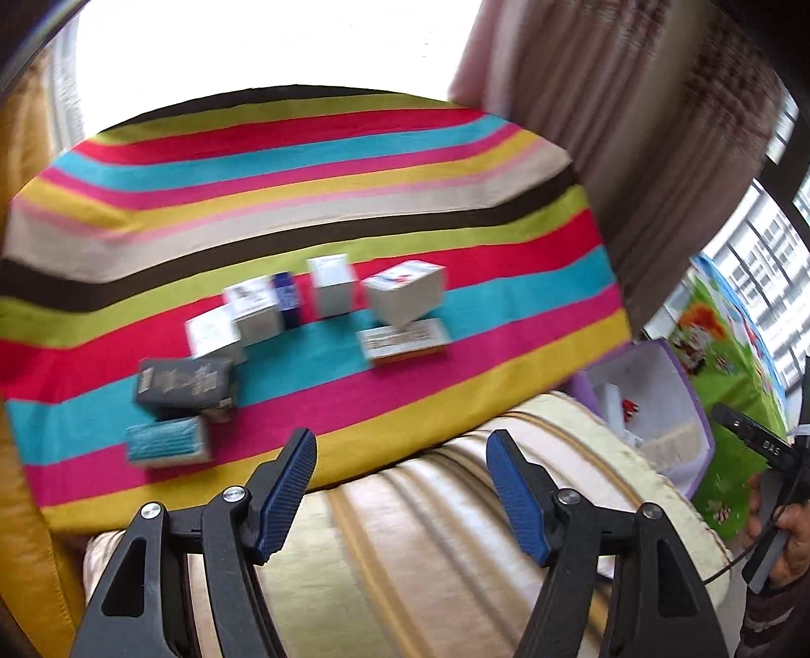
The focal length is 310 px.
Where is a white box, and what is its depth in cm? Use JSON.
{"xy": [409, 289], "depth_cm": 27.0}
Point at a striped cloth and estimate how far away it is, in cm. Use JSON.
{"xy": [178, 204], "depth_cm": 34.1}
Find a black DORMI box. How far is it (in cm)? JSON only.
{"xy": [172, 387], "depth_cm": 18.4}
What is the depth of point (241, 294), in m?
0.237
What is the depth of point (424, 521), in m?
0.159
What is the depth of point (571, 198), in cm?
42.6
